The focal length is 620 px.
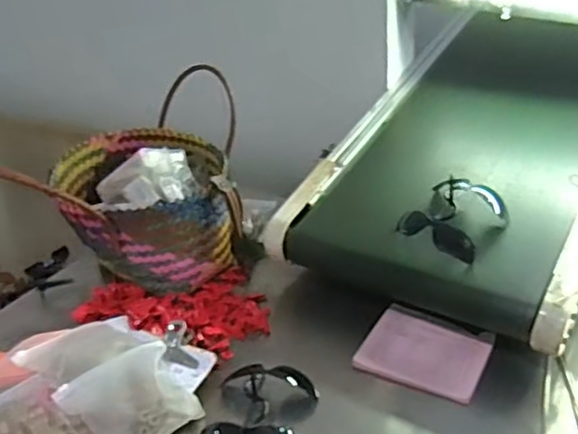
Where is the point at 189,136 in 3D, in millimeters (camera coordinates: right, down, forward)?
(-160, -132, 1071)

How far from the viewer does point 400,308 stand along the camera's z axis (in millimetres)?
951

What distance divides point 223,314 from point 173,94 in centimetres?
36.8

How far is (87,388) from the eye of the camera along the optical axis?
818 mm

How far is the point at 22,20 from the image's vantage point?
1905 mm

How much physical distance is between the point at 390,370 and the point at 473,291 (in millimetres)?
162

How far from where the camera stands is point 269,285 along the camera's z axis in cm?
111.1

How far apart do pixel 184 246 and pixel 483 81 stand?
0.675 meters

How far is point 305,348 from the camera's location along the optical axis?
94.0 cm

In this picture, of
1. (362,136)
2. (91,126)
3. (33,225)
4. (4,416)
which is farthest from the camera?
(33,225)

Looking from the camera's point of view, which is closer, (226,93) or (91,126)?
(226,93)

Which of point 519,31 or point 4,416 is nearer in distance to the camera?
point 4,416

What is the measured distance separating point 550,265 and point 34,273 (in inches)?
64.68

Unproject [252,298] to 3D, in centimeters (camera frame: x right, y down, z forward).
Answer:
(-5.6, 13.2, 101.6)

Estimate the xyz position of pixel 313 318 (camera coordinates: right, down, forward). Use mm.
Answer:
(39, 159, 973)

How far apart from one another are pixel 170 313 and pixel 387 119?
524 mm

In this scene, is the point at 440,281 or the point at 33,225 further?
the point at 33,225

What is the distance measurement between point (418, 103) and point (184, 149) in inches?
17.95

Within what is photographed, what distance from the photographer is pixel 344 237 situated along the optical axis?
945 millimetres

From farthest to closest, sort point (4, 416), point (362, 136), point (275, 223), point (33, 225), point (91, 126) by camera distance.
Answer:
1. point (33, 225)
2. point (91, 126)
3. point (362, 136)
4. point (275, 223)
5. point (4, 416)

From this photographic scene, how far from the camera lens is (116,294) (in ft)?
3.498

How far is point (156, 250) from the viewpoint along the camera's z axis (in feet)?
3.234

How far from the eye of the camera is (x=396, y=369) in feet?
2.813
